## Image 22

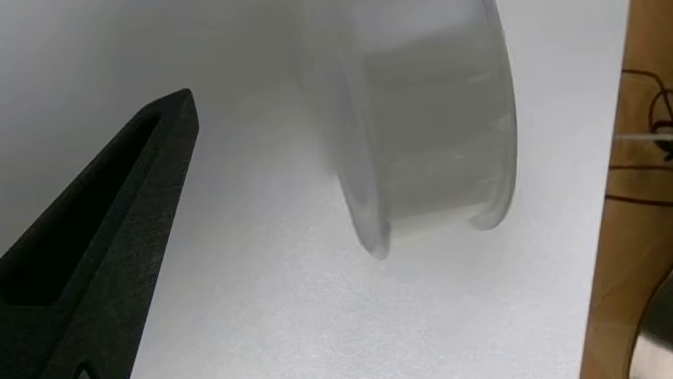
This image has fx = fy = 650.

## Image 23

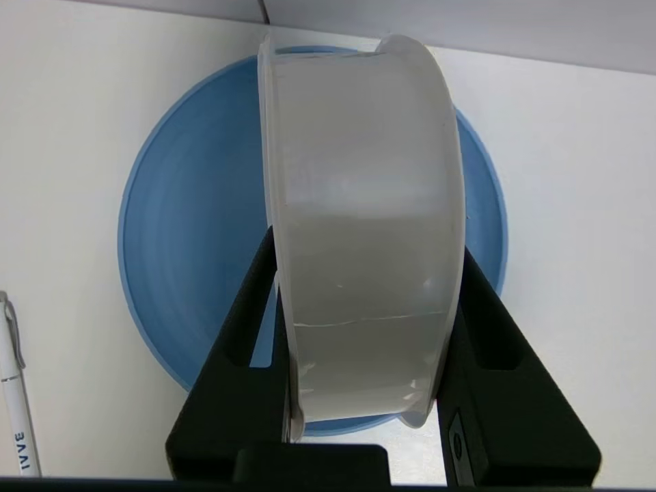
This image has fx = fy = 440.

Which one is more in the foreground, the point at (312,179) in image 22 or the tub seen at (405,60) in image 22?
The tub seen at (405,60) in image 22 is closest.
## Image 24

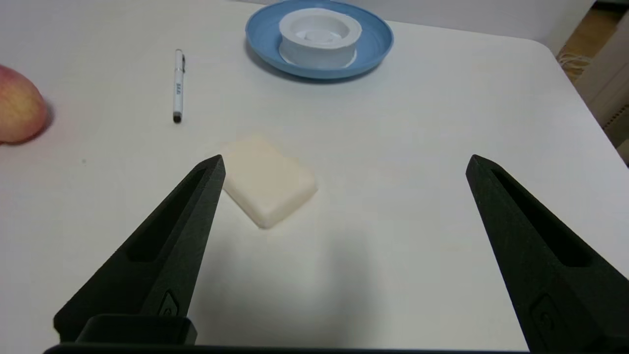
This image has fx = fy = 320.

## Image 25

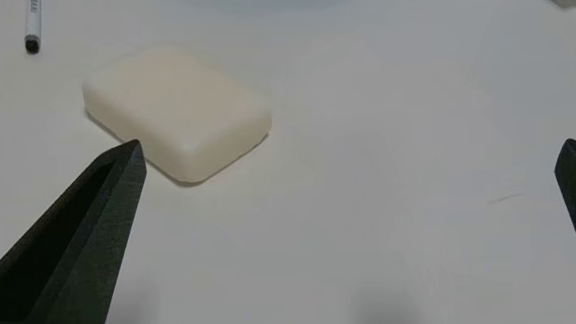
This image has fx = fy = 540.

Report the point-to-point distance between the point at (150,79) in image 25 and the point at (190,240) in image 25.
Estimated: 0.094 m.
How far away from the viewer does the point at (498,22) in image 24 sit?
Maybe 0.510 m.
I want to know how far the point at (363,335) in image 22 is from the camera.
0.255 m or so.
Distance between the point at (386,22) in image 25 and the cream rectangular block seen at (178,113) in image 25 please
I get 0.199 m.
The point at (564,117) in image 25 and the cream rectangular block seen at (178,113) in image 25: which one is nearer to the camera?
Going with the cream rectangular block seen at (178,113) in image 25.
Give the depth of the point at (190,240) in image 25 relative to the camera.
Close to 0.240 m.
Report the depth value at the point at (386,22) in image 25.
0.398 m, roughly.
